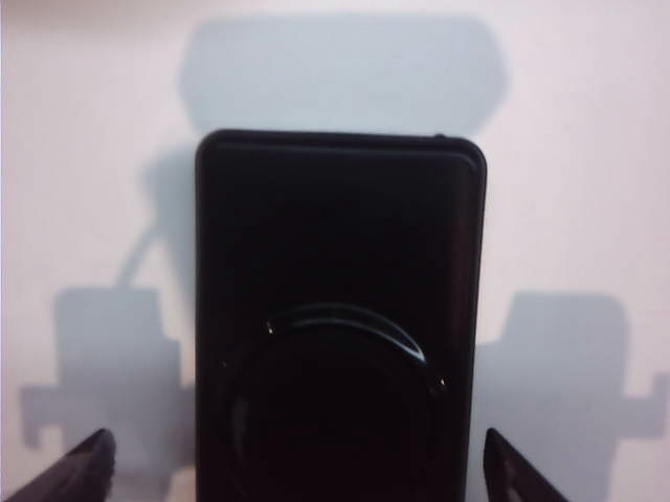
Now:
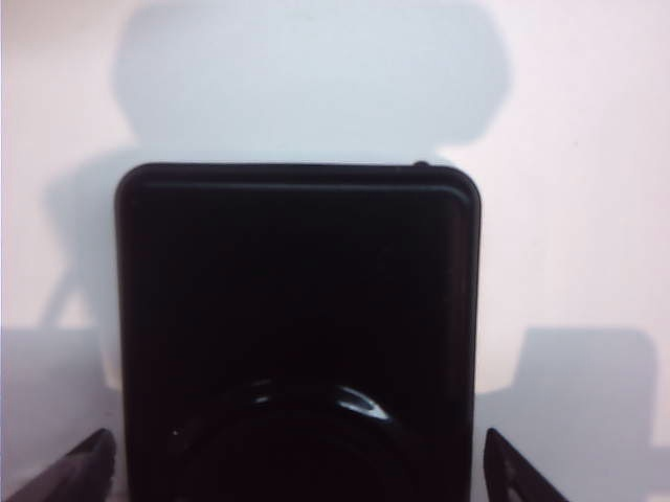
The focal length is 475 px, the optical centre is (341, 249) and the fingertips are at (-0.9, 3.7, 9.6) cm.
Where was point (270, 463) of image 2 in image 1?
[308, 375]
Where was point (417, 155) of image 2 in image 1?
[435, 130]
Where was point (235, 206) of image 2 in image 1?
[290, 164]
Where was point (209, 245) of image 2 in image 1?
[269, 195]
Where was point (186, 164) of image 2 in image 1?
[253, 131]
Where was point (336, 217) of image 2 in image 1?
[369, 176]
